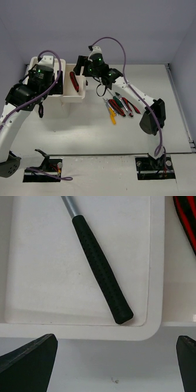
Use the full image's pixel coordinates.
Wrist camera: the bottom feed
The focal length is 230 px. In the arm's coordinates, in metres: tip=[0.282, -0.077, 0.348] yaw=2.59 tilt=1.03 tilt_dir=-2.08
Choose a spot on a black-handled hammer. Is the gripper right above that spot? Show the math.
Black-handled hammer: pixel (94, 257)
Where the gripper would land: (124, 342)
Error right in the picture ≈ -0.032 m
Error up in the picture ≈ 0.090 m
Picture right, in the arm's axes = (cos(yaw), sin(yaw)) = (cos(2.59), sin(2.59)) = (-0.852, 0.524)
Picture up, in the arm's axes = (-sin(yaw), cos(yaw)) = (-0.524, -0.852)
Move = error right × picture right + error up × picture up = -0.032 × (-0.852, 0.524) + 0.090 × (-0.524, -0.852) = (-0.020, -0.093) m
New position = tip + move = (0.282, -0.077) + (-0.020, -0.093) = (0.262, -0.170) m
Length of the move = √((-0.020)² + (-0.093)²) = 0.095 m
Lined up (within 0.02 m)? 0.095 ≥ 0.02, so no
